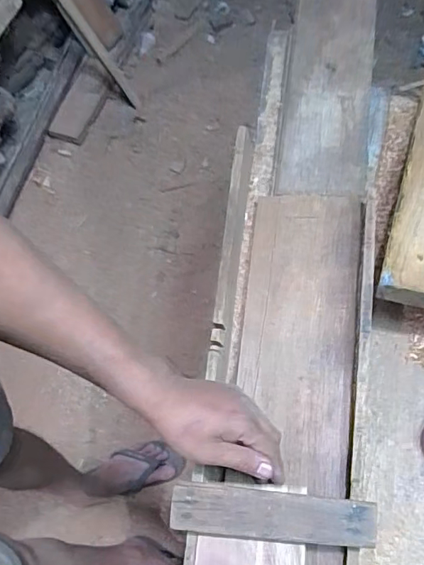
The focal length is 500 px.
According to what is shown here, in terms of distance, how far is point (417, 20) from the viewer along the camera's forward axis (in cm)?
166.8

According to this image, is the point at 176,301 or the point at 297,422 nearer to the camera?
the point at 297,422

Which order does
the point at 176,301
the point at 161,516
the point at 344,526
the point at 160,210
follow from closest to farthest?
the point at 344,526 → the point at 161,516 → the point at 176,301 → the point at 160,210

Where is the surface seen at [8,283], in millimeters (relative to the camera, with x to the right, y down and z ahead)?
(-143, 5, 385)

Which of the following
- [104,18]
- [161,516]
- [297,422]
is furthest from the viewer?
[104,18]

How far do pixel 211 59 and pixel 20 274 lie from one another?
149.3 centimetres

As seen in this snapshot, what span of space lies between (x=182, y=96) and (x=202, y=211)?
0.398 meters

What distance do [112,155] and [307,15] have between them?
953 mm

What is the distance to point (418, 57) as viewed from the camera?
1.588 m

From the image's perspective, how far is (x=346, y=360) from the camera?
517 mm

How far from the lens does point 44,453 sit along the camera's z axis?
0.940 metres

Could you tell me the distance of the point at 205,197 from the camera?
4.893 ft

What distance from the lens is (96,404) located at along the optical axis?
1269 mm

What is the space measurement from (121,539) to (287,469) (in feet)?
2.668

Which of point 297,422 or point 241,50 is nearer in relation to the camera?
point 297,422

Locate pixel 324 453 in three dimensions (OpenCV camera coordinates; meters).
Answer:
(0.114, 0.175, 0.478)

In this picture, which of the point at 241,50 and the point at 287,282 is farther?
the point at 241,50

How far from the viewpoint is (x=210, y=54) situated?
1.735m

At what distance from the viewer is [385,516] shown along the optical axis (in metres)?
0.498

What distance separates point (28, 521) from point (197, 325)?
0.633 m

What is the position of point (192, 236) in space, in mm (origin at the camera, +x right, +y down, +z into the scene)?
(-47, -114, 1445)

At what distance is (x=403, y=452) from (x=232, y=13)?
5.250 ft

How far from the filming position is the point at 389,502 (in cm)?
50.5
